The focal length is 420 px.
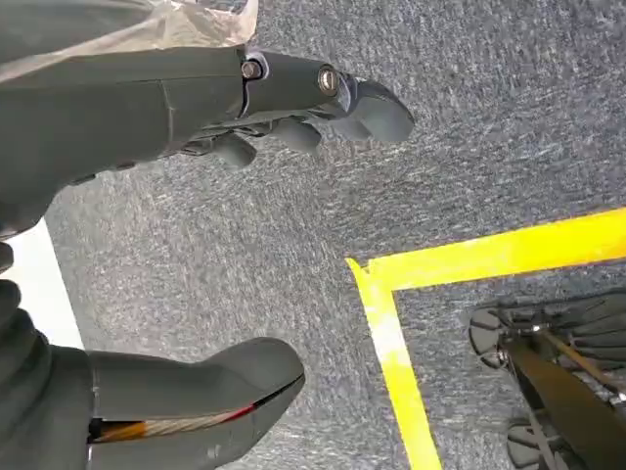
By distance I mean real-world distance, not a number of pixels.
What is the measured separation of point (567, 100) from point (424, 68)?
0.645 ft

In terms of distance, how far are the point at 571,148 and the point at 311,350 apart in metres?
0.589

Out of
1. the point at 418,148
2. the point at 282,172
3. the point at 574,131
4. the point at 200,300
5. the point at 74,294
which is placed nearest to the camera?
the point at 574,131

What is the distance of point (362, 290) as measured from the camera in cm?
77.4

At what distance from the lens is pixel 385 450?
0.827m

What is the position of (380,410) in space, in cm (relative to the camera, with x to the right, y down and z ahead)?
(13.0, 34.2, 81.4)

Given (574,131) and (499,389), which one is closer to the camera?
(574,131)

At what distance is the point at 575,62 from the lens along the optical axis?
0.525 metres

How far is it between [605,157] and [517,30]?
0.645 ft

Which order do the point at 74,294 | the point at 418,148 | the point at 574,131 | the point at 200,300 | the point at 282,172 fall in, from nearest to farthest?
1. the point at 574,131
2. the point at 418,148
3. the point at 282,172
4. the point at 200,300
5. the point at 74,294

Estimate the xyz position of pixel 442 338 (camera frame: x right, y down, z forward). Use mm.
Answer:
(217, 174, 706)

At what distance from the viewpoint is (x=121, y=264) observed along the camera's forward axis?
4.049 ft

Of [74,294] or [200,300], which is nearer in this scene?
[200,300]

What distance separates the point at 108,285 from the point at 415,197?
1.045m

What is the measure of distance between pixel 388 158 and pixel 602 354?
406 millimetres

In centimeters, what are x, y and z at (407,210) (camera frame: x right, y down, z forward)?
(15.3, -4.0, 69.1)

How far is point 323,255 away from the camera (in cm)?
80.8

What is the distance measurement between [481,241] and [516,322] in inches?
5.03

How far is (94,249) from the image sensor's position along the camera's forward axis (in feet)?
4.277

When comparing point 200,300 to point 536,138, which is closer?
point 536,138

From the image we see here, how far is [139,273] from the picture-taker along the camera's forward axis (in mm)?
1190

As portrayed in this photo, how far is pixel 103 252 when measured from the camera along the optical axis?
1.277 m

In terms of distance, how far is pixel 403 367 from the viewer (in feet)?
2.496
